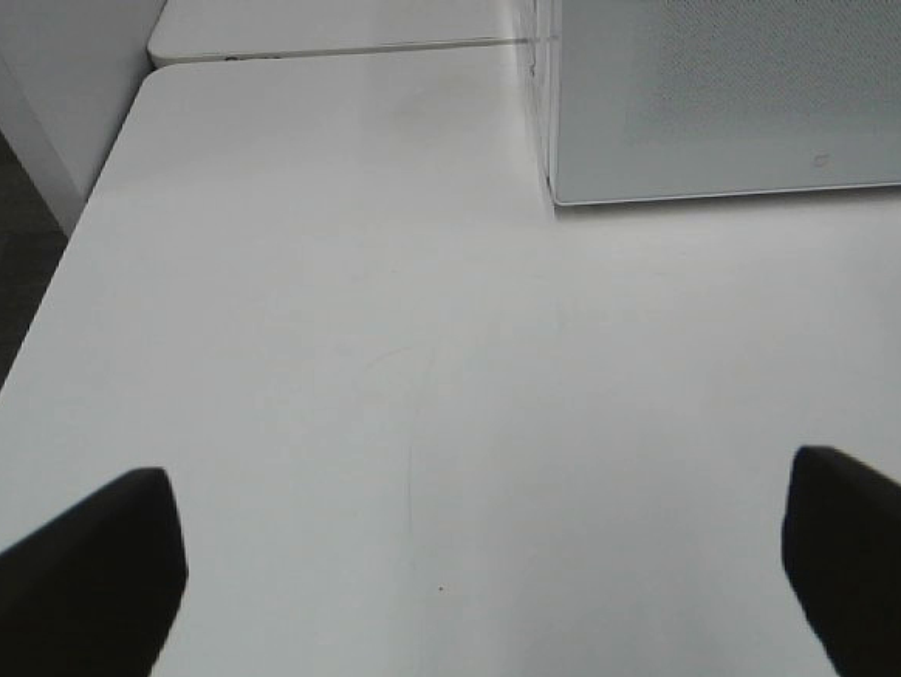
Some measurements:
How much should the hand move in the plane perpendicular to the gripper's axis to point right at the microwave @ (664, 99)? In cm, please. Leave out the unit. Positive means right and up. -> [11.4, 4.2]
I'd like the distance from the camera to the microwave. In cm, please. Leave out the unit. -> 46.4
